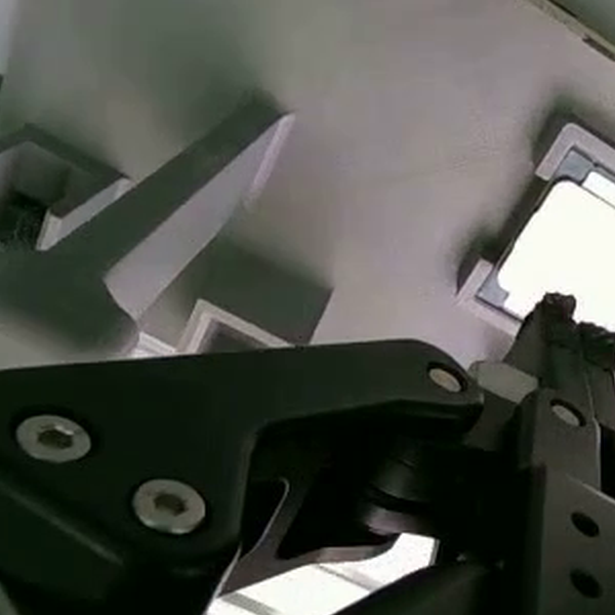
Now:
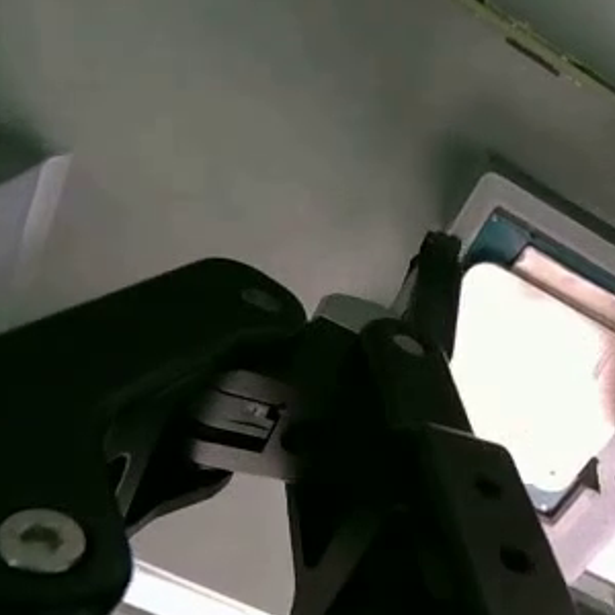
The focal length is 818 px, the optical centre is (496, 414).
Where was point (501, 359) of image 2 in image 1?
[573, 247]
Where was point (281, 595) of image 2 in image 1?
hidden
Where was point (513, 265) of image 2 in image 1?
[582, 184]
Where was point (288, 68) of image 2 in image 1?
[441, 58]
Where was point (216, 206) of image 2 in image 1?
[387, 148]
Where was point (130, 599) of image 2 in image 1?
hidden
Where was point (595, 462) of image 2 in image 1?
out of view
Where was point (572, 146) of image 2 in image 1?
out of view
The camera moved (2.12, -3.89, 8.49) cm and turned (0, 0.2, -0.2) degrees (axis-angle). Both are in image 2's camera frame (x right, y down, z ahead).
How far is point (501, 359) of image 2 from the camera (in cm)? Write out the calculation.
In image 1: (573, 247)
Lens distortion: small
Without the rotation = (573, 247) rotated by (0, -0.2, 0.2) degrees = (571, 247)
Disparity in y = 247 - 359 = -112 px
Pixels from centre = 247 - 414 = -167 px
Depth = (focal length * move down - pixels from centre * move ahead) / disparity = (818 * (-3.89) - (-167) * 8.49) / (-112) = (-3182.02 - (-1417.83)) / (-112) = -1764.19 / (-112) = 15.8 cm
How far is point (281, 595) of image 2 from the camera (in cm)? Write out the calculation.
In image 1: hidden, so can't triangulate
Estimated depth ≈ 21.5 cm
